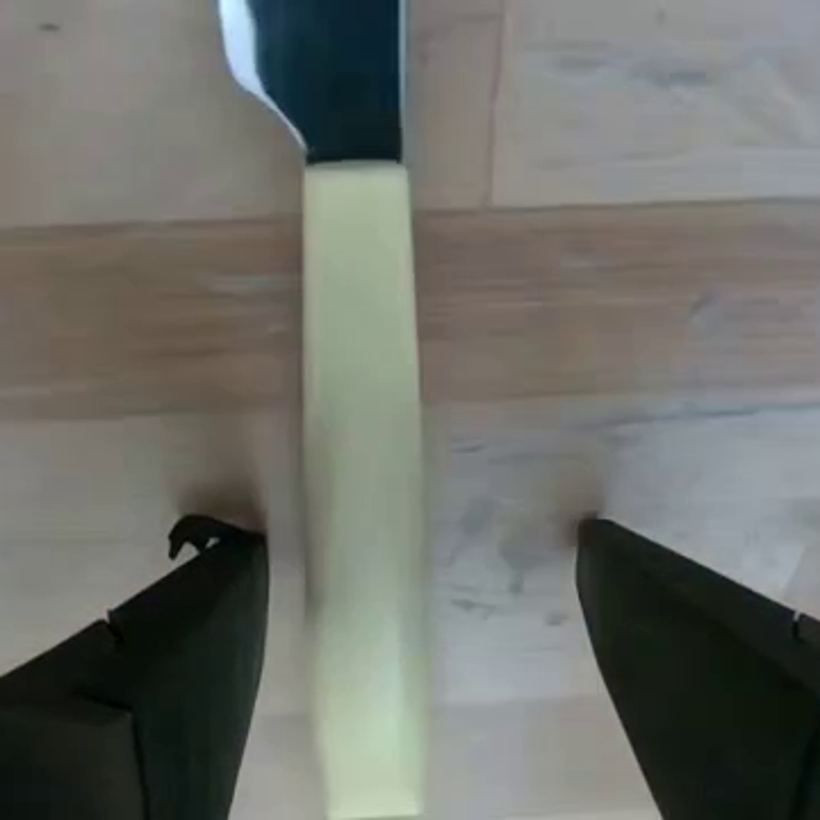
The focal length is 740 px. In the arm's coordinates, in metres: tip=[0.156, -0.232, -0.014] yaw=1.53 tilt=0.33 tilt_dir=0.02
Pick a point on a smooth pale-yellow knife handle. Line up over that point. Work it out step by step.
Smooth pale-yellow knife handle: at (365, 456)
Where the gripper would land: (415, 546)
Offset right in the image ≈ -0.008 m
Offset up in the image ≈ 0.025 m
Image right, in the arm's axes = (cos(yaw), sin(yaw)) = (cos(1.53), sin(1.53)) = (0.041, 0.999)
Image up, in the arm's axes = (-sin(yaw), cos(yaw)) = (-0.999, 0.041)
Move = offset right * image right + offset up * image up = -0.008 * (0.041, 0.999) + 0.025 * (-0.999, 0.041) = (-0.025, -0.007) m
Target = tip + move = (0.156, -0.232) + (-0.025, -0.007) = (0.131, -0.239) m
Length of the move = sqrt((-0.025)^2 + (-0.007)^2) = 0.026 m
Lined up before moving (within 0.02 m)? 0.026 >= 0.02, so no
